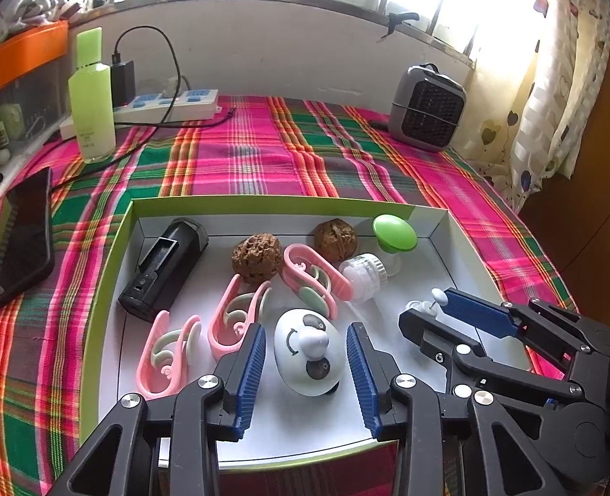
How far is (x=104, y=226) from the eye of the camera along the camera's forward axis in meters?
0.165

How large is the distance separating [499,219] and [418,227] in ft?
0.652

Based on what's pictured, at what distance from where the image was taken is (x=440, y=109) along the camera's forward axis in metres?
0.335

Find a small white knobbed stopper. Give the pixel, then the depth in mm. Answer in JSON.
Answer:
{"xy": [428, 304], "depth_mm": 151}

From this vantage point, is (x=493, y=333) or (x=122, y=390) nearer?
(x=122, y=390)

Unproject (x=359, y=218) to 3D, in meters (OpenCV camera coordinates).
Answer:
(0.039, -0.021, 0.190)

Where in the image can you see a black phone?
(24, 237)

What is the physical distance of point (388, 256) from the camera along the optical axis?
181 millimetres

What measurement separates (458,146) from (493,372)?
2.359 ft

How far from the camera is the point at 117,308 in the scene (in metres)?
0.116

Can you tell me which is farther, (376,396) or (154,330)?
(154,330)

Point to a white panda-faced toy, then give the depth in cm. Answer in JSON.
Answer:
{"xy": [309, 351], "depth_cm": 11.4}

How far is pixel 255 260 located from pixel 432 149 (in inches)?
15.17

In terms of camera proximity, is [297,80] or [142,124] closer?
[142,124]

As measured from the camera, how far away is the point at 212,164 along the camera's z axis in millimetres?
240

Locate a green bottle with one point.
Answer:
(91,98)

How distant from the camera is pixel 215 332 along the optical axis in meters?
0.119

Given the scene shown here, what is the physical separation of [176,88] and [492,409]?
451 millimetres

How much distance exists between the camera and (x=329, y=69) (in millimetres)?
475

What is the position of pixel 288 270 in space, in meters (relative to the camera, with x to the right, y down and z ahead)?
(-0.009, 0.013, 0.153)

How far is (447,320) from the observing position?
0.549 ft
